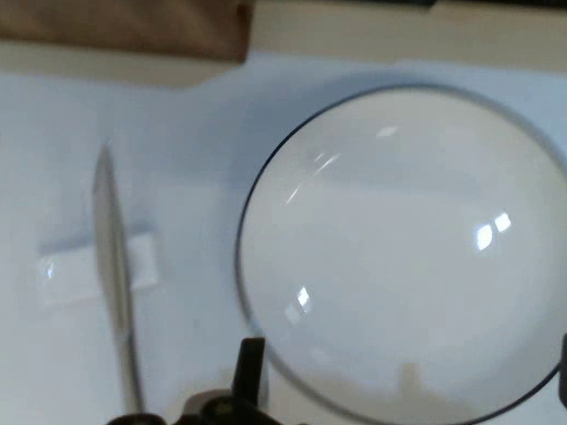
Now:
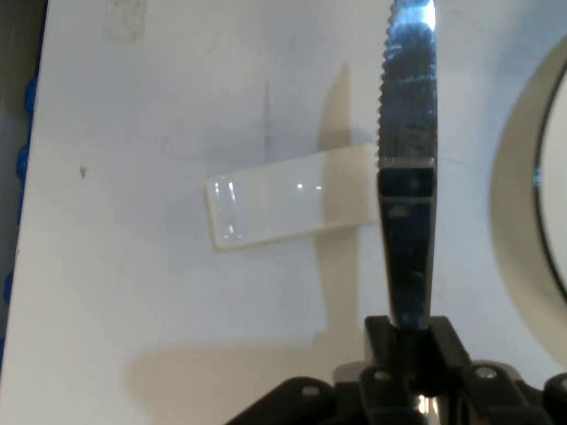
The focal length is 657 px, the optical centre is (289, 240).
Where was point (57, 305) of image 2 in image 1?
out of view
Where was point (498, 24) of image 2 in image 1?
[235, 151]
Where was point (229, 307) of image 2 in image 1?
[56, 351]
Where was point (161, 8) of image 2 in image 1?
[10, 139]
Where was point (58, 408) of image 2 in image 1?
out of view
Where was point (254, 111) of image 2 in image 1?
[73, 211]
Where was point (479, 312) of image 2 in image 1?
[224, 349]
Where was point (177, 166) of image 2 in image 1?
[20, 250]
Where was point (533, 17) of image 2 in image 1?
[257, 147]
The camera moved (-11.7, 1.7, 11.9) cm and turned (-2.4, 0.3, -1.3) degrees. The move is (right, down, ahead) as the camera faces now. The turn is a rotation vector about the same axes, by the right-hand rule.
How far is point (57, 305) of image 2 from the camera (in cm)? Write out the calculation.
In image 1: out of view, so can't triangulate
Depth ≈ 29.1 cm
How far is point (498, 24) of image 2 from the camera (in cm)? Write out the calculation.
In image 1: (235, 151)
Lens distortion: small
With the camera's turn undone = (235, 151) rotated by (2.4, -0.3, 1.3) degrees = (234, 122)
Shift in x = 234 − 498 = -264 px
Pixels from centre = 234 − 289 = -55 px
Depth = (focal length × move right − pixels from centre × move ahead) ÷ shift = (657 × (-11.7) − (-55) × 11.9) ÷ (-264) = (-7686.9 − (-654.5)) ÷ (-264) = -7032.4 ÷ (-264) = 26.6 cm
